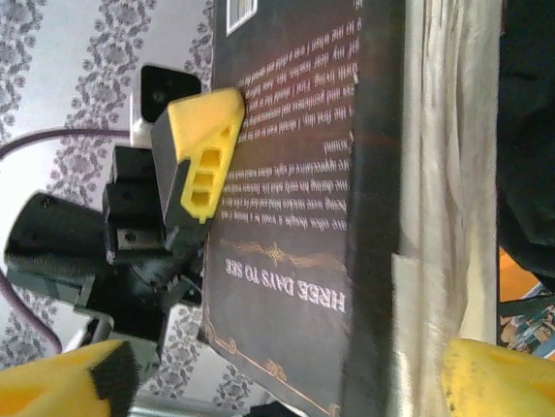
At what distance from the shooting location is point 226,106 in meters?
0.171

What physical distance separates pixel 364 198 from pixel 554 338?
29.4cm

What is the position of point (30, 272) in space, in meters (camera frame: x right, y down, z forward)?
(-0.163, 0.042, 0.252)

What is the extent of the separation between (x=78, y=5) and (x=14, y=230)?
448mm

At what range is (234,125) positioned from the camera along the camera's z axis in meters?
0.172

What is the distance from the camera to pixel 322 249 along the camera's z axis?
0.404 ft

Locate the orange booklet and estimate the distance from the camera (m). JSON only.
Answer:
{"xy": [548, 337], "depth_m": 0.302}

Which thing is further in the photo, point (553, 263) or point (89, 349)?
point (553, 263)

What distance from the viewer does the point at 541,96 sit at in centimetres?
25.4

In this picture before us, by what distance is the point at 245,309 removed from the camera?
170mm

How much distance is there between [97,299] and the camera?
26.8cm

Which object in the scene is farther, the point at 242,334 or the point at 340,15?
the point at 242,334

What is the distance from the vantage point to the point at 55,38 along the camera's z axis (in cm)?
55.8

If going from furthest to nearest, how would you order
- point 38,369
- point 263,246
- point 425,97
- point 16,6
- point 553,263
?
point 16,6
point 553,263
point 263,246
point 425,97
point 38,369

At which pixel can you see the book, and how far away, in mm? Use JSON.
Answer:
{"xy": [306, 172], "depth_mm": 131}

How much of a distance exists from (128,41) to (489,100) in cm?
59.0

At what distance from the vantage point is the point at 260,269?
157 mm

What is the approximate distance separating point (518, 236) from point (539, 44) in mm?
137

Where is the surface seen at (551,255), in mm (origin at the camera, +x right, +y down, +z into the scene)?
(175, 30, 236)
